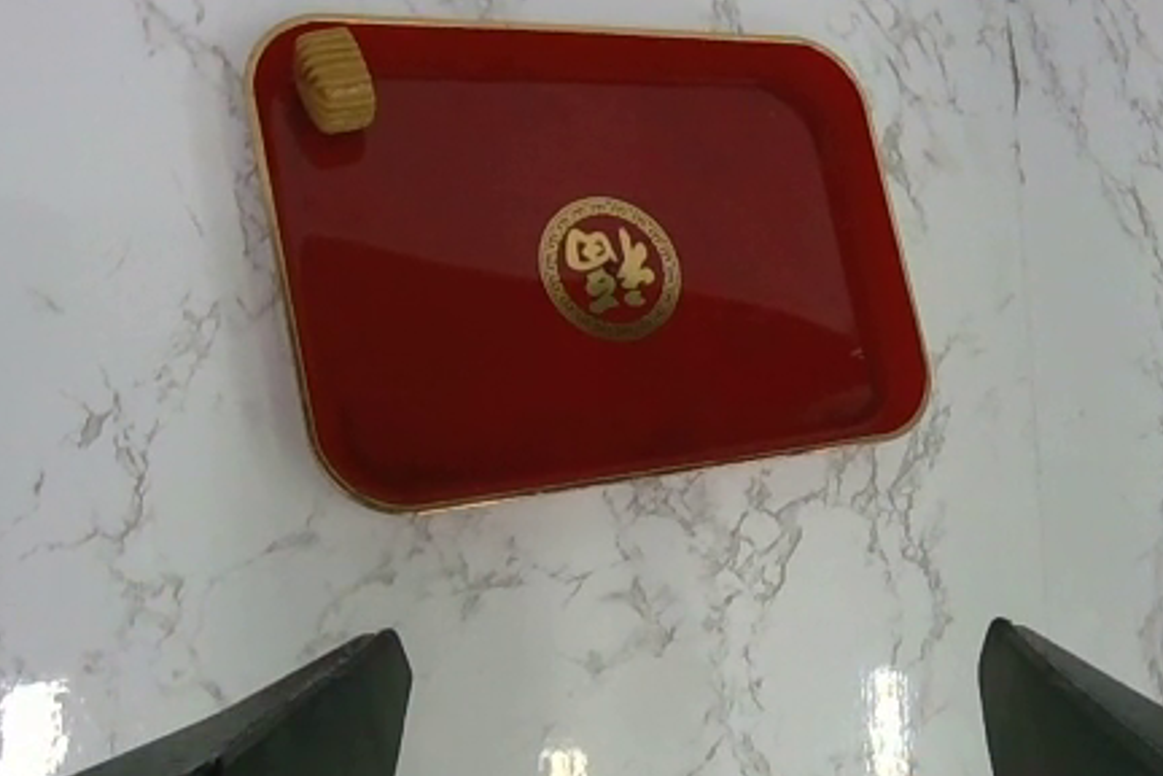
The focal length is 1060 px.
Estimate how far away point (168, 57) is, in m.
0.34
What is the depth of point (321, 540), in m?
0.34
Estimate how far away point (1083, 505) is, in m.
0.47
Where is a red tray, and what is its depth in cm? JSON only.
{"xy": [596, 251], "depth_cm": 39.1}
